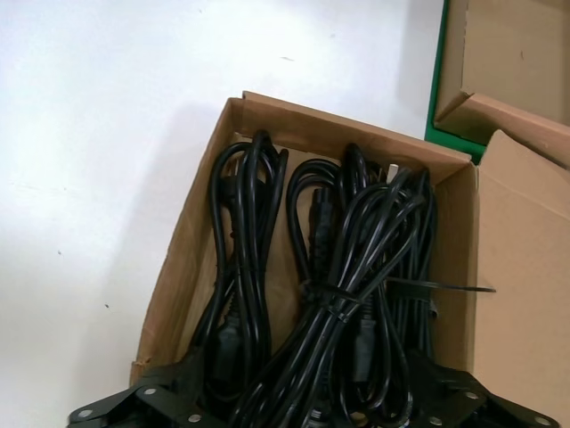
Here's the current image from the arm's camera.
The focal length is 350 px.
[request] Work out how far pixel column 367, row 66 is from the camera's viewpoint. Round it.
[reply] It's about 33 cm away.
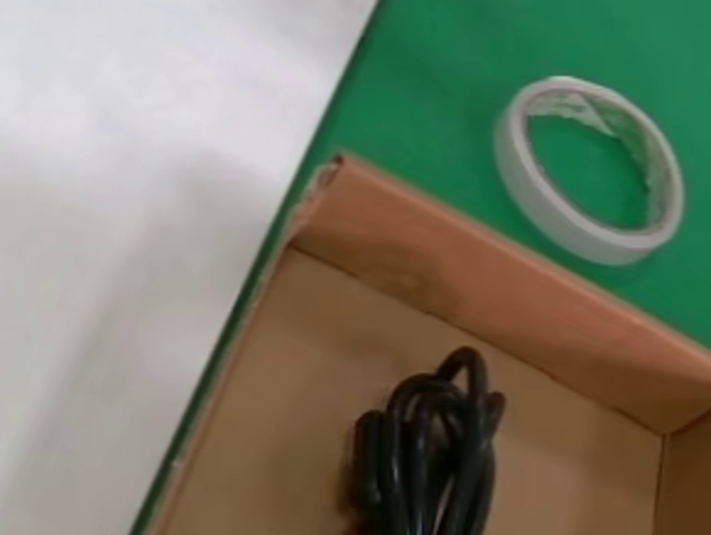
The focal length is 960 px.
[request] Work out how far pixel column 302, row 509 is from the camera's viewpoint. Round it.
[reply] It's about 30 cm away.
